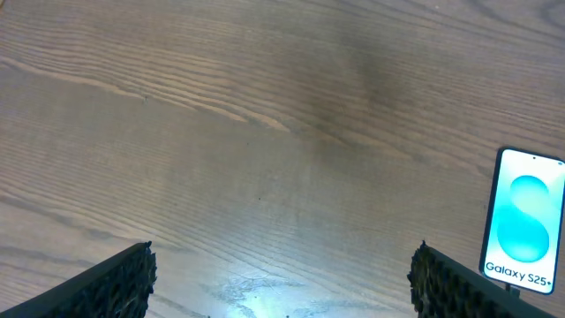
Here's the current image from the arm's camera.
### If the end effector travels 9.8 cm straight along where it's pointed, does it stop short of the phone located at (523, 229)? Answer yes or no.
Yes

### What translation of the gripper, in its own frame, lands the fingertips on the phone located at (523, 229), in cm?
Right by 27.8 cm, down by 14.6 cm and forward by 19.1 cm

